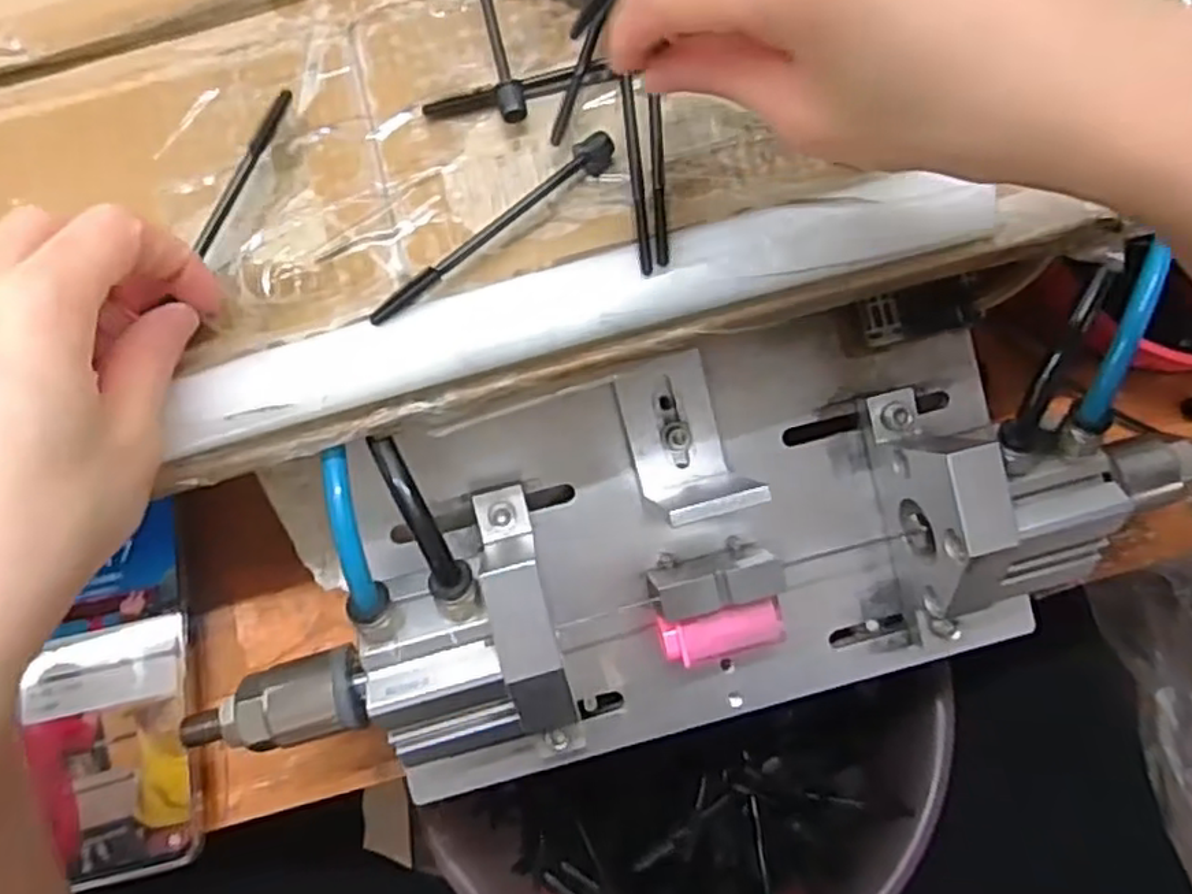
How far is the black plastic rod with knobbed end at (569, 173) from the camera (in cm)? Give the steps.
Edge pixels: (371, 323), (613, 141)
Actual size ≈ 10.0 cm
Size in pixels = √((613 - 371)² + (323 - 141)²) = 303 px
Focal length ≈ 810 px
Distance = focal length × actual size / size in pixels = 810 × 10.0 / 303 = 26.7 cm
